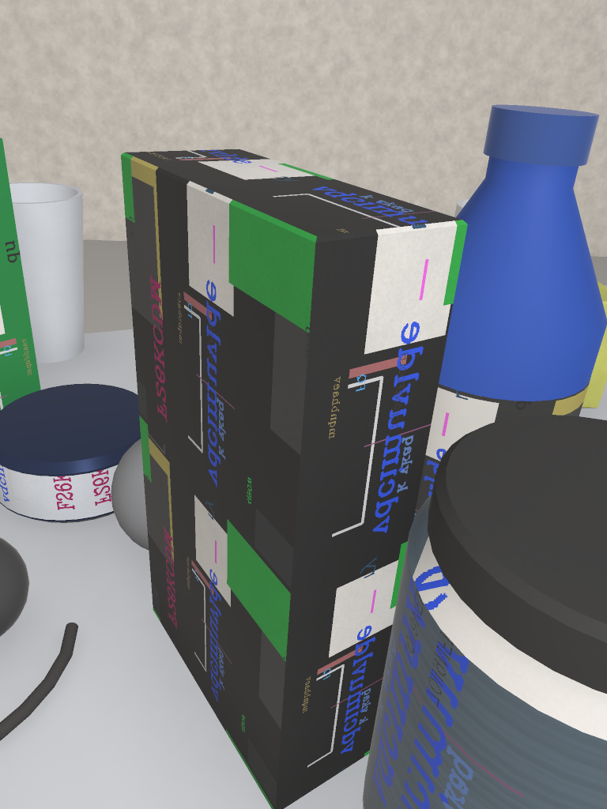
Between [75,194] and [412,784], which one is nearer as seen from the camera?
[412,784]

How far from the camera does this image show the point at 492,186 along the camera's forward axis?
0.635 feet

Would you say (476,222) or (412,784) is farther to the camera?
(476,222)

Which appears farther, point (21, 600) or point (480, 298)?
point (21, 600)

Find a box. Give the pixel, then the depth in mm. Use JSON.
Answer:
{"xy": [283, 436], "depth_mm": 139}

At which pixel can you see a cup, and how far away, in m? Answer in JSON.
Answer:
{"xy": [52, 265], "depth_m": 0.421}

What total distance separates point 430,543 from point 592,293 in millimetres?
100

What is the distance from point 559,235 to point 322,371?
10.3cm

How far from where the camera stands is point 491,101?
3243 mm

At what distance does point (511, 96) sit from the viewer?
324.2 centimetres

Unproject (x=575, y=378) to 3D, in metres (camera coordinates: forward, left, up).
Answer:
(0.200, -0.084, 0.008)

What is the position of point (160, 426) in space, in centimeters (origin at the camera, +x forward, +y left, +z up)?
(20.4, 4.5, -0.7)

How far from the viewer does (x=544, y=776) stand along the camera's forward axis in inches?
4.77

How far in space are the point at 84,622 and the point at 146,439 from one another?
0.09m

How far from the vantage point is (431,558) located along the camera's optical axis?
0.469 feet

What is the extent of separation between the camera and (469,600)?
0.414 feet

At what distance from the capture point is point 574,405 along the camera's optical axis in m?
0.21

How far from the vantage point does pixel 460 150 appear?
3344mm

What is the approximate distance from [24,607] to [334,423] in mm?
191
